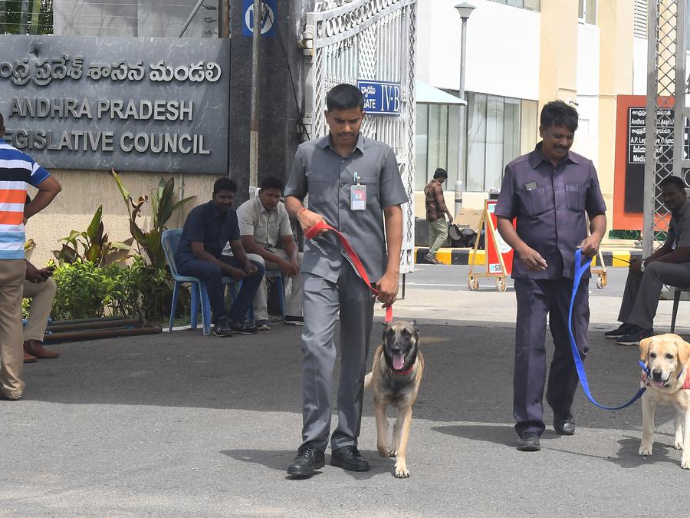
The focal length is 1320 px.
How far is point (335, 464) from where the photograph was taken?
6.59 metres

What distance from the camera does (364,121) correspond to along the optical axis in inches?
525

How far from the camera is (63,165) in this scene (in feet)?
44.0

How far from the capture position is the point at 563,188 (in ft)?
23.5

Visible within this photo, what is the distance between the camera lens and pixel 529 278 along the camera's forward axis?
23.5 feet

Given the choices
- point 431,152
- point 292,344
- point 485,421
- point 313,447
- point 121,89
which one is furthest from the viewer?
point 431,152

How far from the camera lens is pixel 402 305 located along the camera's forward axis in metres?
15.2

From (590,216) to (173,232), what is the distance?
19.0ft

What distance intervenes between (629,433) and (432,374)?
2.30 m

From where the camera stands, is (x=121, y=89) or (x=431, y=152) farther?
(x=431, y=152)

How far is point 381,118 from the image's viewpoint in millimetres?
13815

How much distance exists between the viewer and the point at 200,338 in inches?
454

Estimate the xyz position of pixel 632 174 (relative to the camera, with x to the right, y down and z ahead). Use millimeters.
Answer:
(5852, -1715, 26746)

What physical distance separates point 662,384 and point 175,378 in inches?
158

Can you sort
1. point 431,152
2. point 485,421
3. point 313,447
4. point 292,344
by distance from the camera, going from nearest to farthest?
1. point 313,447
2. point 485,421
3. point 292,344
4. point 431,152

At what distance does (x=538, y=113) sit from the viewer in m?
31.5

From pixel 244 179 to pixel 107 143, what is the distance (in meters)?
1.47

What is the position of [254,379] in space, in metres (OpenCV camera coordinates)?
(-0.64, 0.85, 9.39)

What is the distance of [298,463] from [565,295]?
1.88 m

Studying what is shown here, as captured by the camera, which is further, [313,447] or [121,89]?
[121,89]

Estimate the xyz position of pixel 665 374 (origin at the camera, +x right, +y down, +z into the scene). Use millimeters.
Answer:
(1578, 567, 6485)

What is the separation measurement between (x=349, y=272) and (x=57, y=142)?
7593mm
